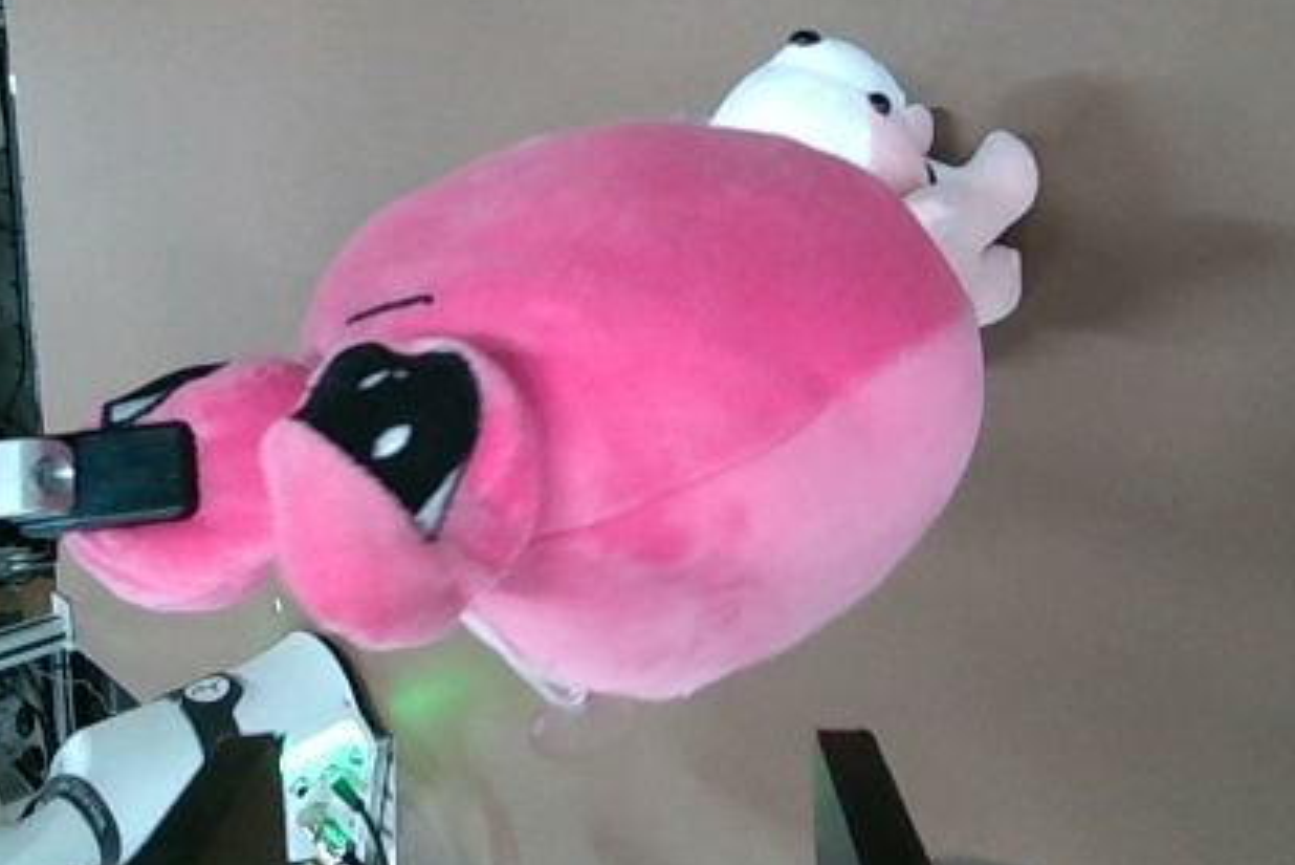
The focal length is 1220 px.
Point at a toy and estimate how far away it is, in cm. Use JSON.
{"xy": [630, 404], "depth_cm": 23.2}
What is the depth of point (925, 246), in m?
0.273
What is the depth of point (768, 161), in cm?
27.3
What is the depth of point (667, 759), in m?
0.838
